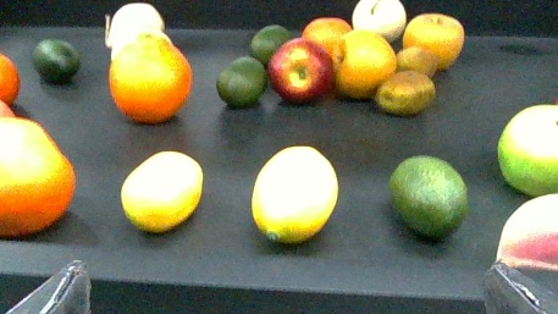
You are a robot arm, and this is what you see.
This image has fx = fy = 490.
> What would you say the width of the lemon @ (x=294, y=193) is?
7.0 cm.
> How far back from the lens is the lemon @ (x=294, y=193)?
36.9 cm.
